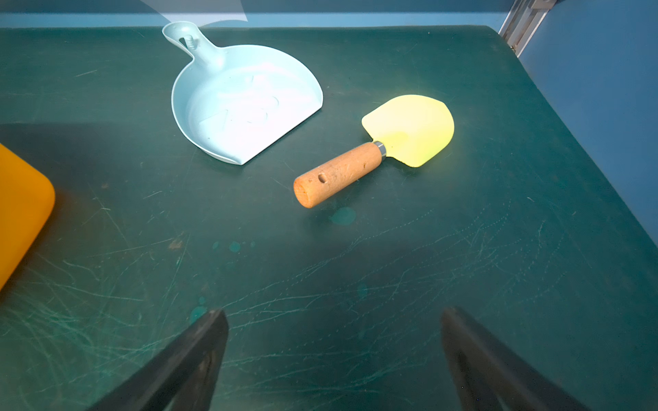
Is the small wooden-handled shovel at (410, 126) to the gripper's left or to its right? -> Right
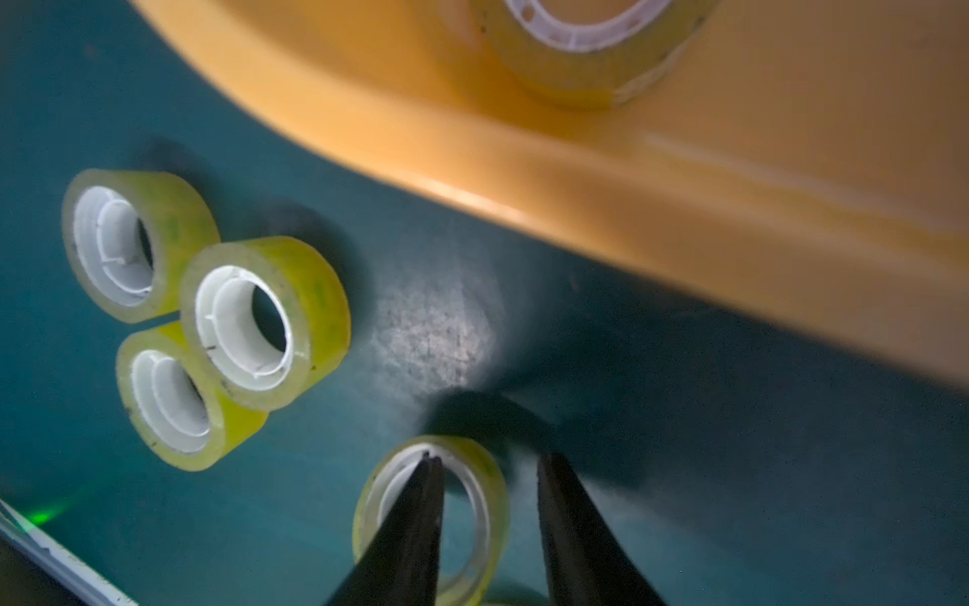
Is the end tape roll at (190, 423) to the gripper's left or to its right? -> Left
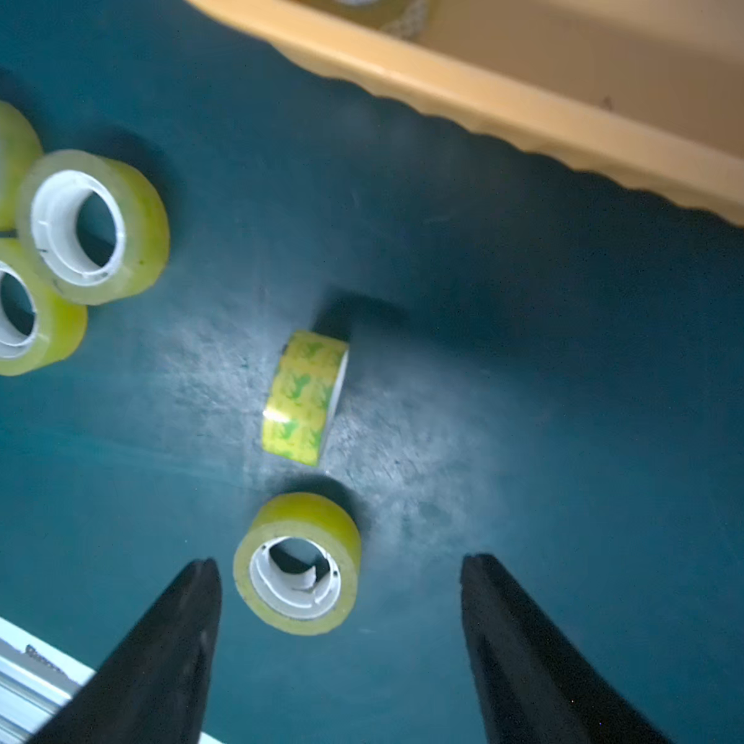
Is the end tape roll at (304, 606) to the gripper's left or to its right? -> Left
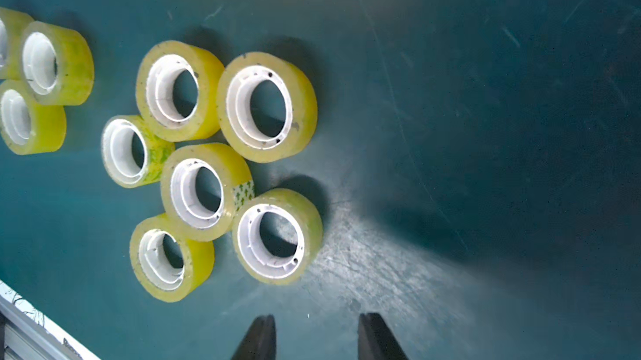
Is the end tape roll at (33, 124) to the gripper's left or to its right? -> Left
